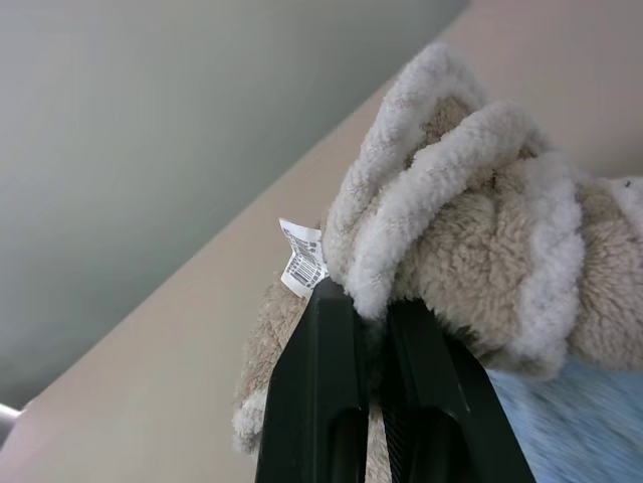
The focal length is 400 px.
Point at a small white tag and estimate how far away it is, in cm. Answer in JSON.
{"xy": [304, 272], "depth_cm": 11.1}
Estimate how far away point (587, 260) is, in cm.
7.3
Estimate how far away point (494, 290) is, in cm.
6.9
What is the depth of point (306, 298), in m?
0.111
